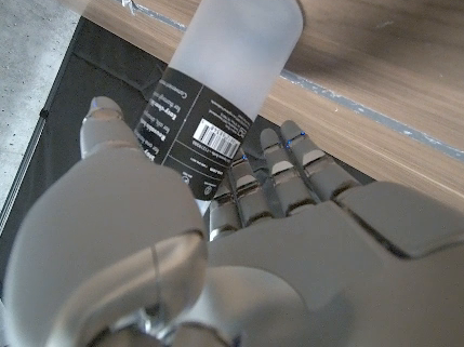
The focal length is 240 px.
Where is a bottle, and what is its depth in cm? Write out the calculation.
Position in the image: (241, 35)
Edges: (172, 58), (262, 105)
Size in pixels = sqrt((262 - 172)**2 + (105 - 58)**2) = 102 px
Physical size ~ 5.4 cm
Distance from the camera = focal length * physical size / size in pixels = 240 * 5.4 / 102 = 12.7 cm
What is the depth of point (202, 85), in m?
0.120
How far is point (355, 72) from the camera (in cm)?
16.1
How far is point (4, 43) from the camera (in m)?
0.731
